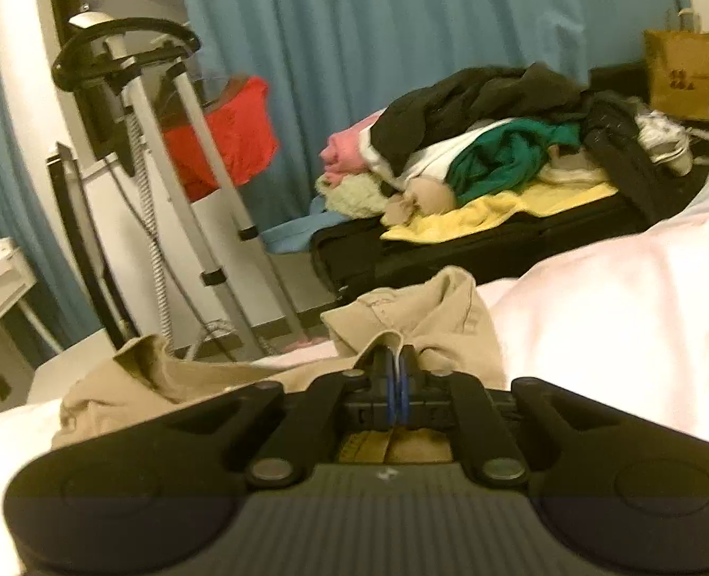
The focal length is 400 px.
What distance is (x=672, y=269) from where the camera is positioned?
0.160 metres

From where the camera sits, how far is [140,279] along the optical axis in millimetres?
1390

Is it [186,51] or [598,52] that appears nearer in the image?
[186,51]

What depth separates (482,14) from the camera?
92.2 cm

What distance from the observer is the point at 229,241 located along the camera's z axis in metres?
1.193

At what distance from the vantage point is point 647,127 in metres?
0.679

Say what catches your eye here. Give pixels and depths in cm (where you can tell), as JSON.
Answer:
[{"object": "blue curtain", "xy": [409, 11], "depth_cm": 93.1}, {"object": "garment steamer stand", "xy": [170, 155]}]

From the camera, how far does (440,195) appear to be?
74.0cm

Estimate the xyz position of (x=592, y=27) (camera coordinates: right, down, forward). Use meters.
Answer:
(0.765, -0.850, 0.912)

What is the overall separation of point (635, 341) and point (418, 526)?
5.95 inches

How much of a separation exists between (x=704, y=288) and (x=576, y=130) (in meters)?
0.715

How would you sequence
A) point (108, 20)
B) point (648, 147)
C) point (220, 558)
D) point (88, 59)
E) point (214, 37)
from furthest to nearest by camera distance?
point (214, 37)
point (648, 147)
point (108, 20)
point (88, 59)
point (220, 558)

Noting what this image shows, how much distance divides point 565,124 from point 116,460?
0.884 metres

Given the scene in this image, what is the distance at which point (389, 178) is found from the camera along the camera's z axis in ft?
2.708

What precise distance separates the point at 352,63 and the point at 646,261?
1062mm

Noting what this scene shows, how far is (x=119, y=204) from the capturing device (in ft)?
4.115

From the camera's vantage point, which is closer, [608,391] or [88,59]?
[608,391]

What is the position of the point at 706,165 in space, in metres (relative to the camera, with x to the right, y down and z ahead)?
(0.742, -0.251, 0.560)
